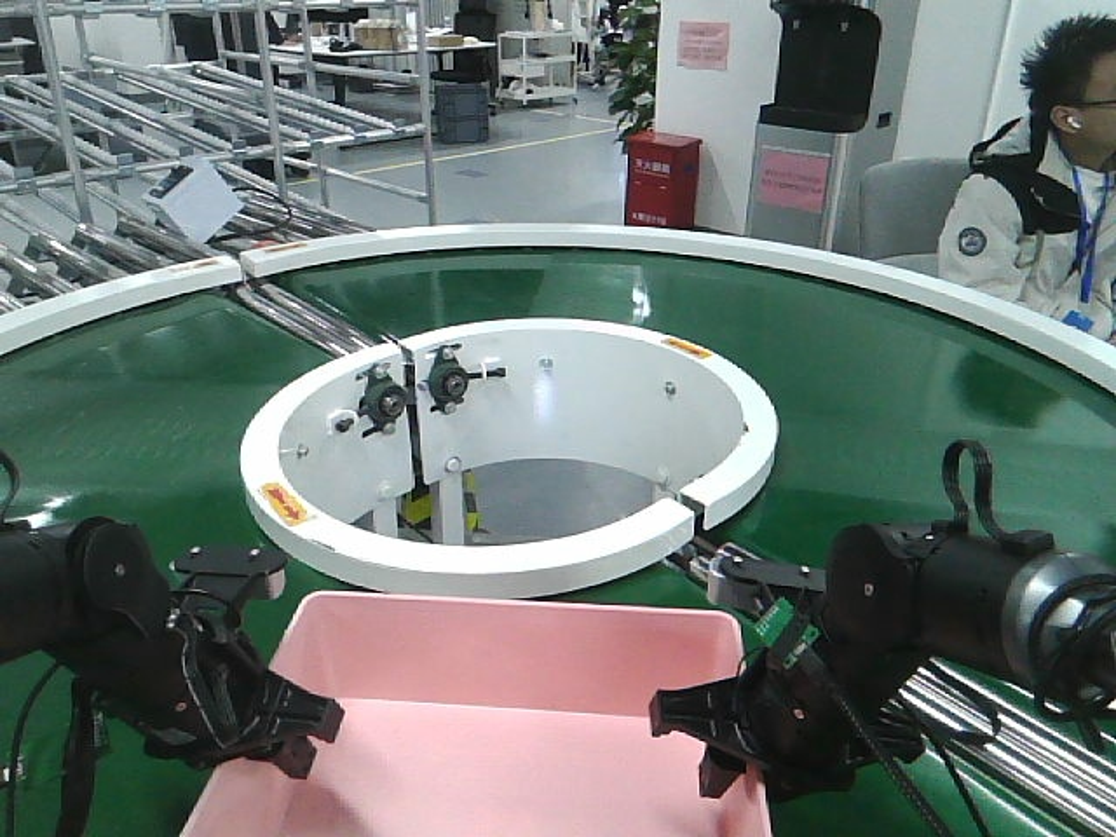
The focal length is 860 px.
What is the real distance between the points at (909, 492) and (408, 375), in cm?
68.2
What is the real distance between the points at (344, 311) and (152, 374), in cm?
33.5
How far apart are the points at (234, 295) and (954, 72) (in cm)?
292.4
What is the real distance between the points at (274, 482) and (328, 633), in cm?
29.4
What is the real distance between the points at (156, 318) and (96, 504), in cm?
63.7
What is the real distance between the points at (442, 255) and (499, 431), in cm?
55.5
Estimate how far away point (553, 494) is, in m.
2.348
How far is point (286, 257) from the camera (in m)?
1.635
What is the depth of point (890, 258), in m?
2.279
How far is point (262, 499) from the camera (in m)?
0.893
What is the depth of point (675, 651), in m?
0.639
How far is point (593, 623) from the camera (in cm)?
63.4
